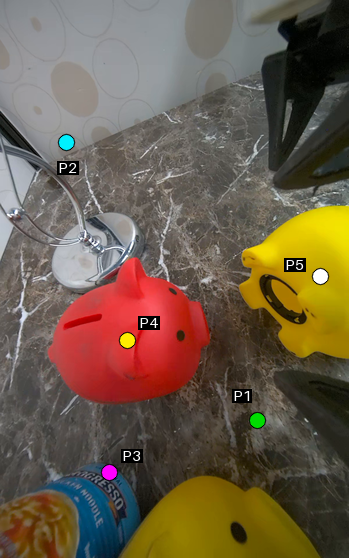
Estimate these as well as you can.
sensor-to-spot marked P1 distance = 6.5 inches
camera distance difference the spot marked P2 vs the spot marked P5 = 19.1 inches
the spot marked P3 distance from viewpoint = 6.6 inches
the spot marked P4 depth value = 4.4 inches
